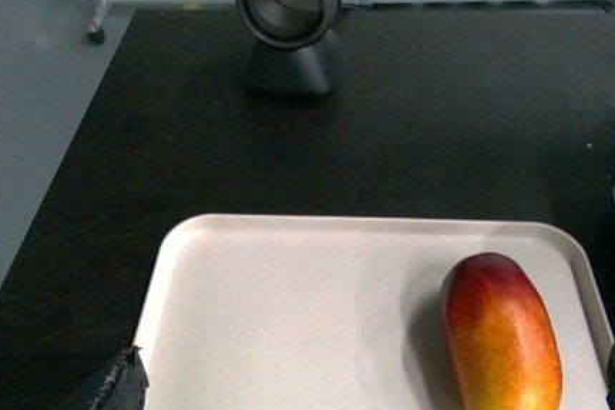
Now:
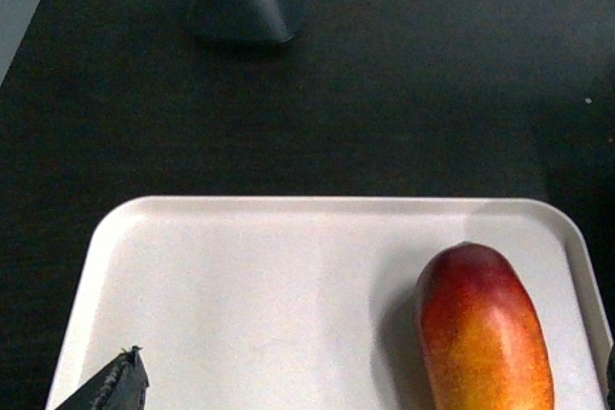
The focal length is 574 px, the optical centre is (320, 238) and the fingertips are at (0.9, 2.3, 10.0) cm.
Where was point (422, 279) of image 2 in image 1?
[446, 281]
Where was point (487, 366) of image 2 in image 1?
[504, 345]
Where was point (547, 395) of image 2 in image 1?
[556, 371]
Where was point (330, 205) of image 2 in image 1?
[366, 224]
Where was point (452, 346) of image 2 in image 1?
[474, 331]
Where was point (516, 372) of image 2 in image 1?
[528, 350]
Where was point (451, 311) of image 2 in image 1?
[473, 302]
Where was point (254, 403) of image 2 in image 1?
[299, 386]
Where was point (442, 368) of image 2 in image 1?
[464, 349]
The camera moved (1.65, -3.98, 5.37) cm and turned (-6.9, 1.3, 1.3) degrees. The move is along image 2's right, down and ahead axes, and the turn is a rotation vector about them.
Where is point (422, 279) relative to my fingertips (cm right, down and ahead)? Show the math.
In image 1: (446, 281)
Lens distortion: small
Corrected for the turn = (446, 281) rotated by (6.9, -1.3, -1.3) degrees = (432, 209)
Disparity in y = 209 - 279 = -70 px
Pixels from centre = 209 - 238 = -29 px
Depth = (focal length × move down - pixels from centre × move ahead) / disparity = (574 × (-3.98) - (-29) × 5.37) / (-70) = (-2284.52 - (-155.73)) / (-70) = -2128.79 / (-70) = 30.4 cm
Right of the camera = (x - centre x) × depth / focal length = (422 - 320) × 30.4 / 574 = 5.4 cm
Down from the camera = (y - centre y) × depth / focal length = (279 - 238) × 30.4 / 574 = 2.2 cm
From the fingertips = (right, down, depth) - fingertips = (5.4, 2.2, 30.4) - (0.9, 2.3, 10.0) = (4.5, -0.1, 20.4) cm
Is that point where the fingertips would close? no
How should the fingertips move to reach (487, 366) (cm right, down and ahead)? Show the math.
In image 1: (504, 345)
Lens distortion: small
Corrected for the turn = (504, 345) rotated by (6.9, -1.3, -1.3) degrees = (489, 270)
Disparity in y = 270 - 366 = -96 px
Pixels from centre = 270 - 238 = 32 px
Depth = (focal length × move down - pixels from centre × move ahead) / disparity = (574 × (-3.98) - 32 × 5.37) / (-96) = (-2284.52 - 171.84) / (-96) = -2456.36 / (-96) = 25.6 cm
Right of the camera = (x - centre x) × depth / focal length = (487 - 320) × 25.6 / 574 = 7.4 cm
Down from the camera = (y - centre y) × depth / focal length = (366 - 238) × 25.6 / 574 = 5.7 cm
From the fingertips = (right, down, depth) - fingertips = (7.4, 5.7, 25.6) - (0.9, 2.3, 10.0) = (6.5, 3.4, 15.6) cm
Is that point where the fingertips would close? no
